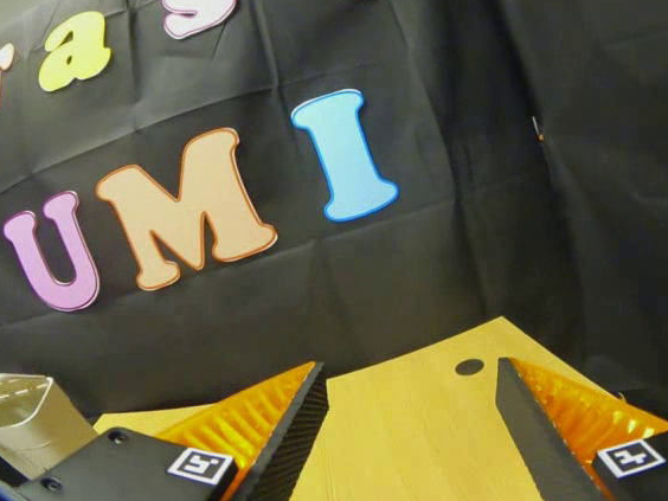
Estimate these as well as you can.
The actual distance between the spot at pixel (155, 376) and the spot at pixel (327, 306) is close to 53.3 cm.
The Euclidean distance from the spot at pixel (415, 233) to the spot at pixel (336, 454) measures 59.1 cm.
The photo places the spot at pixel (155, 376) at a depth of 93.0 cm.
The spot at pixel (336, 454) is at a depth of 62.2 cm.
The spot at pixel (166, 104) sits 83.5 cm from the camera.
